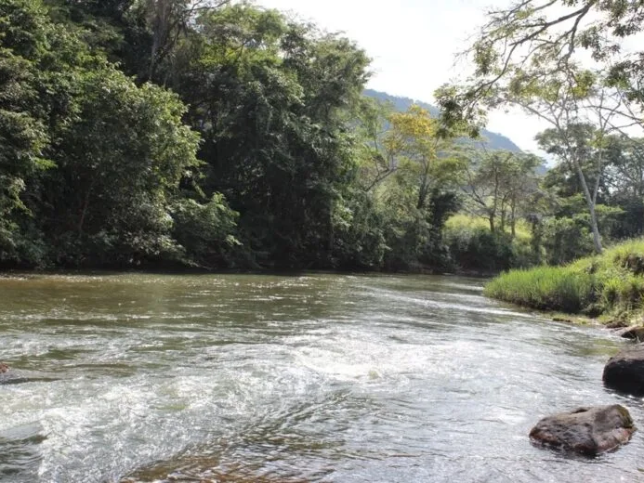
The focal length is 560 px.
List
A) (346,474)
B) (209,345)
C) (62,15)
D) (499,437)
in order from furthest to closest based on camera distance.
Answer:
(62,15) > (209,345) > (499,437) > (346,474)

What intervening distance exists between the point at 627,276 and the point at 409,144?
86.7 feet

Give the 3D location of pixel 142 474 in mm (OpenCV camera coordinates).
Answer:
(-1243, 1614, 3938)

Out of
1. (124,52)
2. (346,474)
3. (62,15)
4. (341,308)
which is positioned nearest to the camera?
(346,474)

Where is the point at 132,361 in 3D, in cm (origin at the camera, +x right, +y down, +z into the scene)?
(-233, 148, 699)

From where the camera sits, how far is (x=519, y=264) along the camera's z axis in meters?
44.6

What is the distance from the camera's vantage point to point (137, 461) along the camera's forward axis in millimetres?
4153

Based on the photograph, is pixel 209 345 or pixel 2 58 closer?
pixel 209 345

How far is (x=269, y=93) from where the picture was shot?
27188mm

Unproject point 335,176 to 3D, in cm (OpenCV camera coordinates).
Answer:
(71, -355, 3054)

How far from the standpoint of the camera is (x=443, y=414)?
5.74 meters

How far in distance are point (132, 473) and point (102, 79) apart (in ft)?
61.0

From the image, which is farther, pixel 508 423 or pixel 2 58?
pixel 2 58

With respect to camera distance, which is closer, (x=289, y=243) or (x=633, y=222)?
(x=289, y=243)

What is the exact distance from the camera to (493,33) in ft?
33.5

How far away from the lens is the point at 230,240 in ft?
81.3

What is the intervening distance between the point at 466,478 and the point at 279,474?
4.55ft

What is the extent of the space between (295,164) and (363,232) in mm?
6881

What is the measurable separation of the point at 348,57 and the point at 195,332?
24.5 metres

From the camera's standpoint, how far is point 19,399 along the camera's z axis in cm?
518

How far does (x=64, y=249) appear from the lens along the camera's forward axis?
781 inches

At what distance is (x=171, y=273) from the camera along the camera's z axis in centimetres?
2212

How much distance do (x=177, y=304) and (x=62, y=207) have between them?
10.7m
